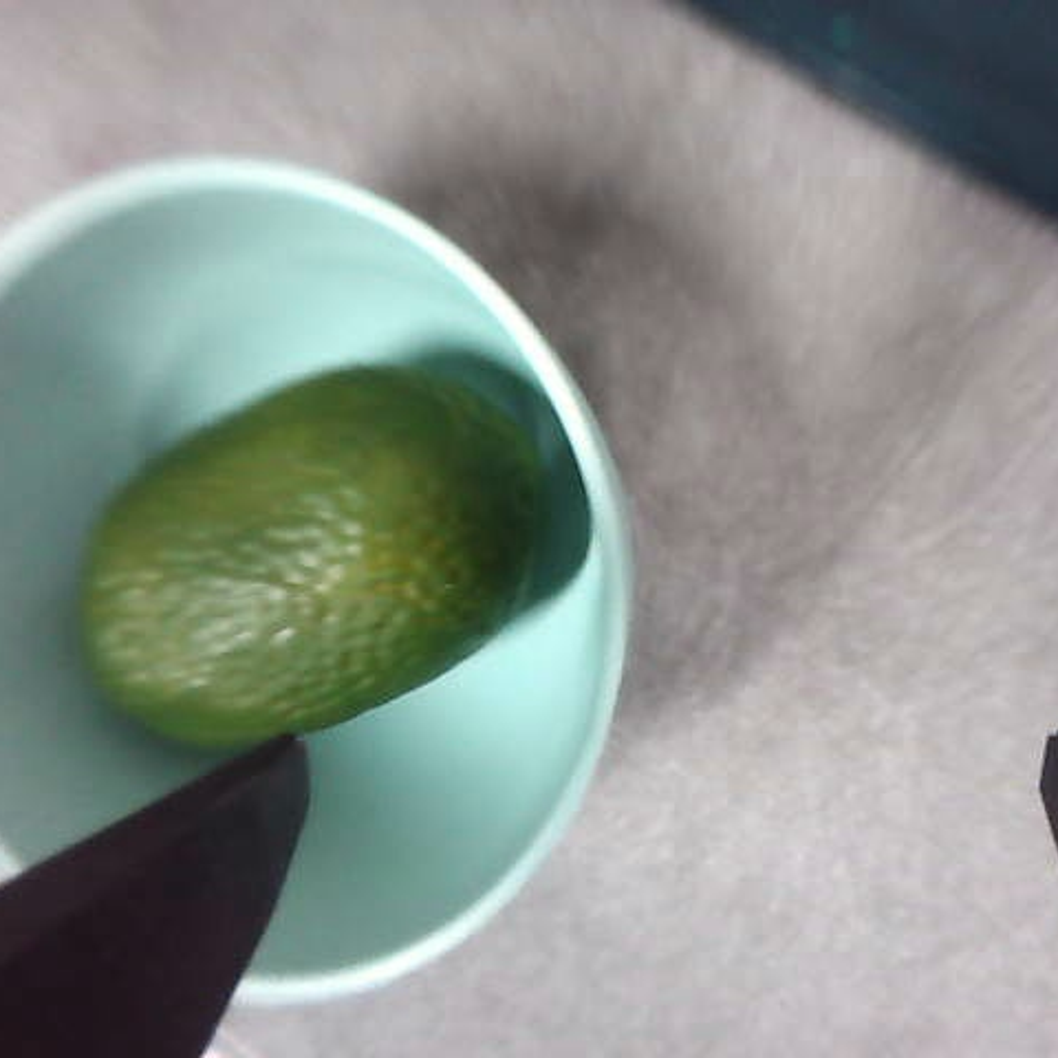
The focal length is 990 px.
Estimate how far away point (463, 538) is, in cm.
14.9
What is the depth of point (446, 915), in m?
0.143
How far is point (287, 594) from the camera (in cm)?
13.7
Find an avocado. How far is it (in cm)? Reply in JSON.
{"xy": [305, 578], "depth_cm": 13.8}
